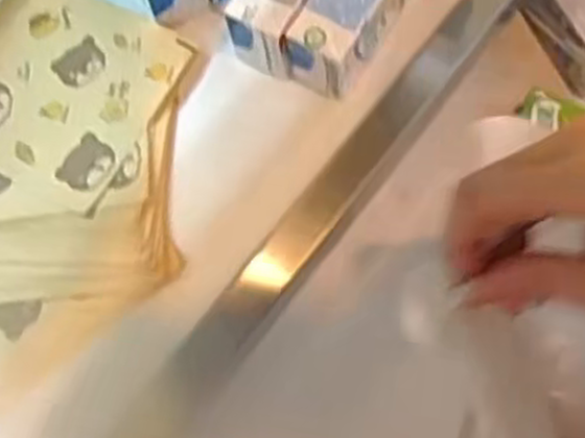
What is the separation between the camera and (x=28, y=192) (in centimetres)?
55.6

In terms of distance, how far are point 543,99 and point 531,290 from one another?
0.356 m

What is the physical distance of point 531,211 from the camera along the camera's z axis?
0.982ft

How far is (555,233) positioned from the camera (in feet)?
0.998

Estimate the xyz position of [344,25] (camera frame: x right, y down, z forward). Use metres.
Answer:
(0.032, -0.123, 0.520)

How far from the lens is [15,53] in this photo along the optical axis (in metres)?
0.582

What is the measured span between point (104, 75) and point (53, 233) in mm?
112

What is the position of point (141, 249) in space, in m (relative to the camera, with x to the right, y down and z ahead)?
(-0.095, 0.018, 0.550)

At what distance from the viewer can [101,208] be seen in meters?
0.551

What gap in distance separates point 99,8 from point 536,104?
13.26 inches

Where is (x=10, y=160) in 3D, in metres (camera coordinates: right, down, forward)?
(-0.181, -0.040, 0.561)

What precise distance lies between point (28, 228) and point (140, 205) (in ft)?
0.233

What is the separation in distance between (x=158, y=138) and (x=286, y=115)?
0.094 metres

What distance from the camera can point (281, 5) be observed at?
1.716ft

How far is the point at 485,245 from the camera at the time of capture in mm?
313

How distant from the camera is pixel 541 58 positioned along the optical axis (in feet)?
2.211

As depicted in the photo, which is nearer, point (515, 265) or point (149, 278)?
point (515, 265)

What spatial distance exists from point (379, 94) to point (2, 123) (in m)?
0.255

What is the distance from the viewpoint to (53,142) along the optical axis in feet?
1.860
